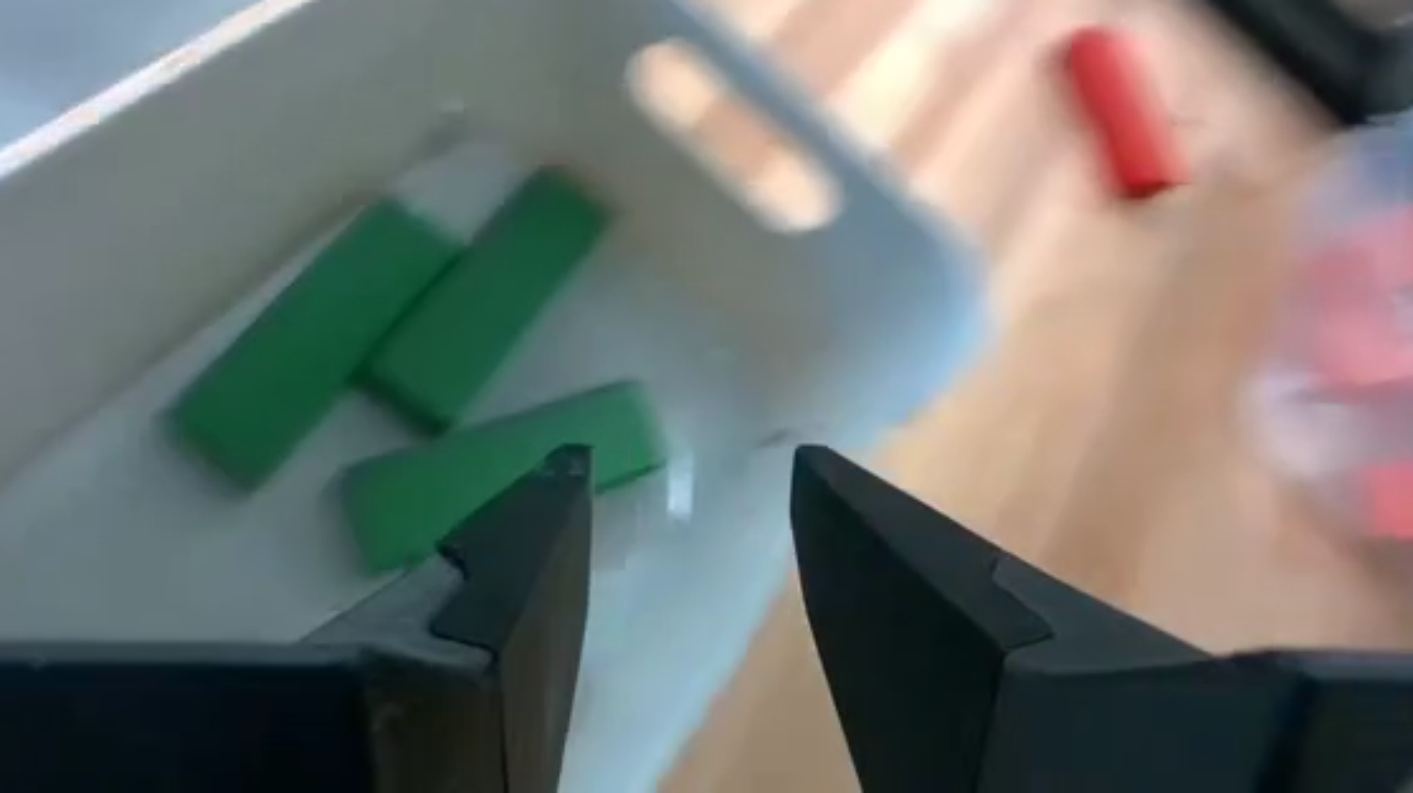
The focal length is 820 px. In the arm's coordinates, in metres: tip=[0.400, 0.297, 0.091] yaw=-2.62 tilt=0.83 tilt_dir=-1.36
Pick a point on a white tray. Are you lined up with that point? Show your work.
White tray: at (148, 160)
Going straight down, the gripper lands at: (545, 593)
Error right in the image ≈ -0.086 m
Error up in the image ≈ 0.060 m
Image right, in the arm's axes = (cos(yaw), sin(yaw)) = (cos(-2.62), sin(-2.62)) = (-0.867, -0.498)
Image up, in the arm's axes = (-sin(yaw), cos(yaw)) = (0.498, -0.867)
Move = error right × image right + error up × image up = -0.086 × (-0.867, -0.498) + 0.060 × (0.498, -0.867) = (0.104, -0.009) m
New position = tip + move = (0.400, 0.297) + (0.104, -0.009) = (0.504, 0.288) m
Distance to move = √(0.104² + (-0.009)²) = 0.104 m
Lined up (within 0.02 m)? 0.104 ≥ 0.02, so no
